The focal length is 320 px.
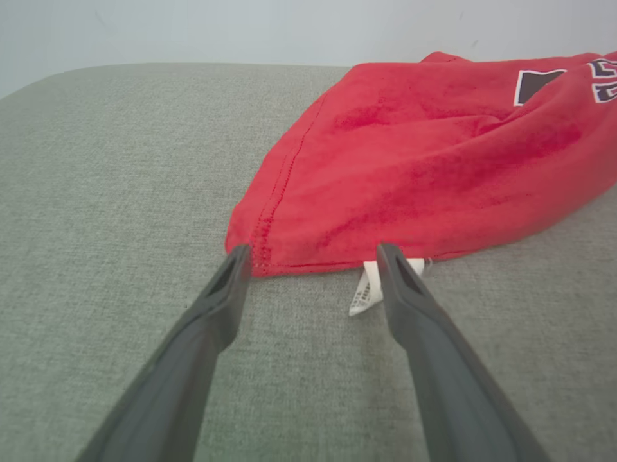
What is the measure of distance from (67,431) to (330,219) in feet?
0.42

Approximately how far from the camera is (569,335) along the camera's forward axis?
0.12 m

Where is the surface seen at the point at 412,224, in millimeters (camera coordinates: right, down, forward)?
(49, -3, 147)

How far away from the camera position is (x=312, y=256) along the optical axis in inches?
5.41

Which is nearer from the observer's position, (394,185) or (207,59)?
(394,185)

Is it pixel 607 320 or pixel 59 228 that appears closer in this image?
pixel 607 320

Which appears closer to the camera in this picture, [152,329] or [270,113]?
[152,329]

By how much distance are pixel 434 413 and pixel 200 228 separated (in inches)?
5.13

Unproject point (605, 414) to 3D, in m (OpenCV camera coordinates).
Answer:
(0.108, 0.066, 0.103)

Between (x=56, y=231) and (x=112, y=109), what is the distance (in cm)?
13.9

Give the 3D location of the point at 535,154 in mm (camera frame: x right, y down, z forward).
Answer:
(125, -42, 170)

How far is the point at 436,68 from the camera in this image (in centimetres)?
22.9

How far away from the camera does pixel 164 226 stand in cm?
15.9

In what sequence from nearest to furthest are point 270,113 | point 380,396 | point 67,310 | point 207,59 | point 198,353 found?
point 198,353
point 380,396
point 67,310
point 270,113
point 207,59

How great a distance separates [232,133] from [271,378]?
164 millimetres

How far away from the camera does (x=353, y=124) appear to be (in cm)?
20.6

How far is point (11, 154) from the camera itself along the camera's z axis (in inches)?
8.35

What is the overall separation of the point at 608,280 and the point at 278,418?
0.16 meters

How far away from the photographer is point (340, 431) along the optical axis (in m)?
0.10

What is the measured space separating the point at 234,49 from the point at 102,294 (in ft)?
1.63

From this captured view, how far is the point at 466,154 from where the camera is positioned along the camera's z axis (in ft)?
0.53

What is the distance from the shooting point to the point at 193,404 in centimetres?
6.6

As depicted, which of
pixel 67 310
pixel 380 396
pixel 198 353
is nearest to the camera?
pixel 198 353
